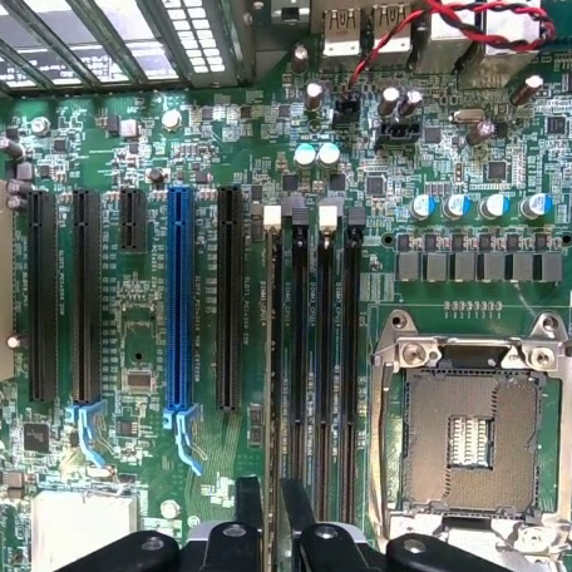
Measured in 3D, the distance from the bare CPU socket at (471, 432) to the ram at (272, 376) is 8 centimetres.
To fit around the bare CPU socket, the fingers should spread 5 centimetres.
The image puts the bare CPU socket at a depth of 19 centimetres.
